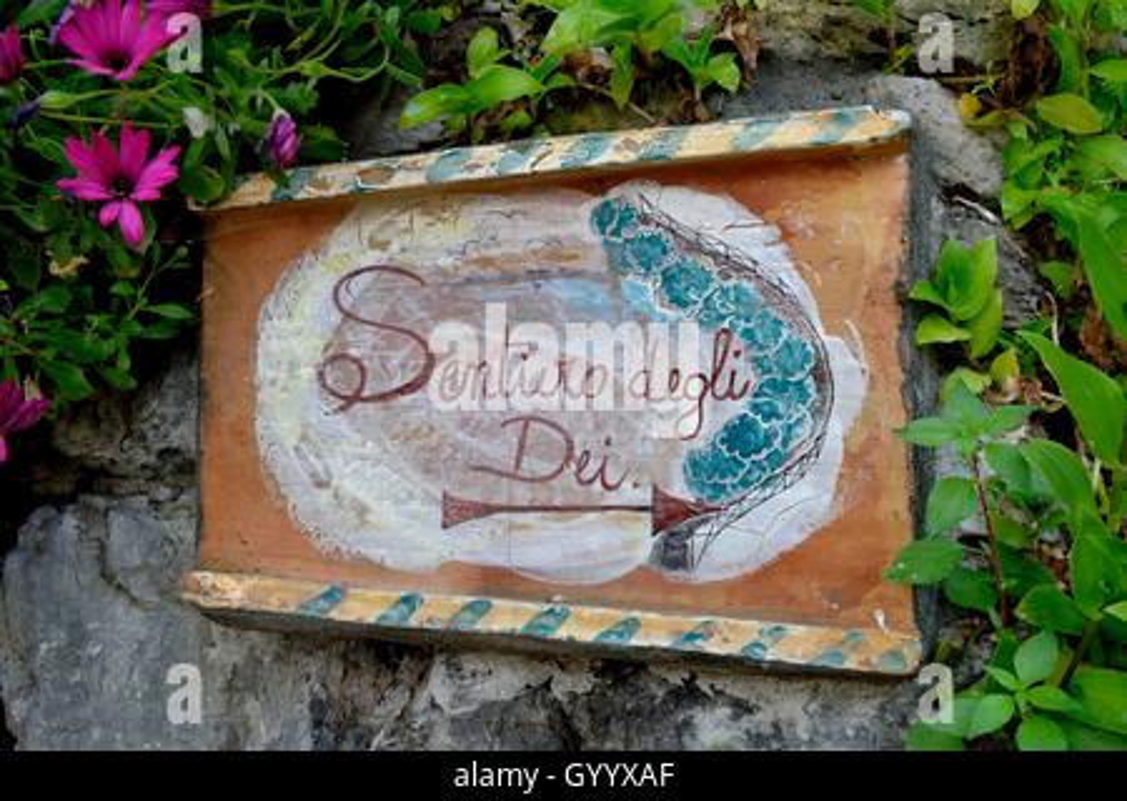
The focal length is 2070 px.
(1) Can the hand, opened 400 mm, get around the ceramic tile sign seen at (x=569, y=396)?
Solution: Yes
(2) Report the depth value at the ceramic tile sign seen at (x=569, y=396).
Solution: That's 892 mm.
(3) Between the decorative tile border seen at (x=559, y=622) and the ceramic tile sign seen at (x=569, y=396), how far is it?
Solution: Close to 97 mm.
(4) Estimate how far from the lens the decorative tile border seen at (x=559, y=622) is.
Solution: Its depth is about 875 mm.
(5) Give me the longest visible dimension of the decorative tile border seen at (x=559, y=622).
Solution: It comes to about 310 mm.
